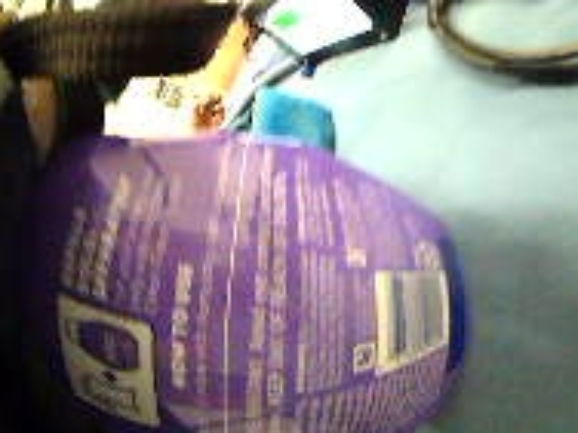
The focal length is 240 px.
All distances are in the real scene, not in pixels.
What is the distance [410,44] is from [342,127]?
7.8 cm

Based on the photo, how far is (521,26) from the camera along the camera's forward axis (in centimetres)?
5.1

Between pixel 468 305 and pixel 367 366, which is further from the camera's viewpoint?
pixel 468 305

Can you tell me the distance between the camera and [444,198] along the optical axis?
90 millimetres

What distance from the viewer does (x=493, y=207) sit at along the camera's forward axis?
0.232ft

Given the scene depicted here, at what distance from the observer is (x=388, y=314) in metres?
0.059

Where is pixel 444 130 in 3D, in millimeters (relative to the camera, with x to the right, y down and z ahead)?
(74, -40, 93)

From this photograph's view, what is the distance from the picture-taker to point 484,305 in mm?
71

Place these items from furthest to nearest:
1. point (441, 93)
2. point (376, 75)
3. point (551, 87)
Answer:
1. point (376, 75)
2. point (441, 93)
3. point (551, 87)

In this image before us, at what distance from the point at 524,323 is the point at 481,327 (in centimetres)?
1.7

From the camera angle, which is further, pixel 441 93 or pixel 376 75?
pixel 376 75

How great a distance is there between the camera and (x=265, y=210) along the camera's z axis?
57 mm

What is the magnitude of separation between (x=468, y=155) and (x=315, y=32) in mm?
168

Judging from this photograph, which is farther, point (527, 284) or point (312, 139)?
point (312, 139)

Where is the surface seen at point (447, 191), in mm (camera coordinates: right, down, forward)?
(69, -8, 89)

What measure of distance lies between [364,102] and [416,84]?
0.140 ft

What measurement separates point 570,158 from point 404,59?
12.1 centimetres

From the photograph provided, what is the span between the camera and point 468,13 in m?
0.076

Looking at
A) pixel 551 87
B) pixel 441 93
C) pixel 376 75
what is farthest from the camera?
pixel 376 75

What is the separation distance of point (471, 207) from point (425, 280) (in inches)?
1.61

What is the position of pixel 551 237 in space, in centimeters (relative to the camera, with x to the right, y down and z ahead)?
(8.8, 1.5, 5.0)

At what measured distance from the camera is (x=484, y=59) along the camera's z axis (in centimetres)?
6.6

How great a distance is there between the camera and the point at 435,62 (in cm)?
10.0
